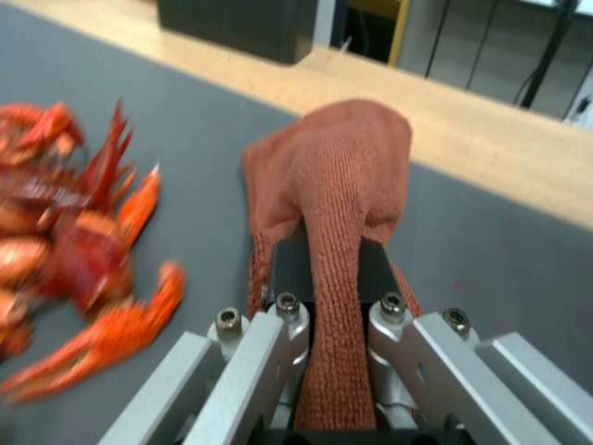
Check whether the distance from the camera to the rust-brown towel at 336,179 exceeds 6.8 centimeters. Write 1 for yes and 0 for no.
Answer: 1
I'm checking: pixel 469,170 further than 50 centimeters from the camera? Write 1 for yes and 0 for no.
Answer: 0
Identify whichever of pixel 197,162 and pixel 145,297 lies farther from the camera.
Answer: pixel 197,162
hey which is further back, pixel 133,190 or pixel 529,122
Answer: pixel 529,122
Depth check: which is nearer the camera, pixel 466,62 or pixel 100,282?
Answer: pixel 100,282
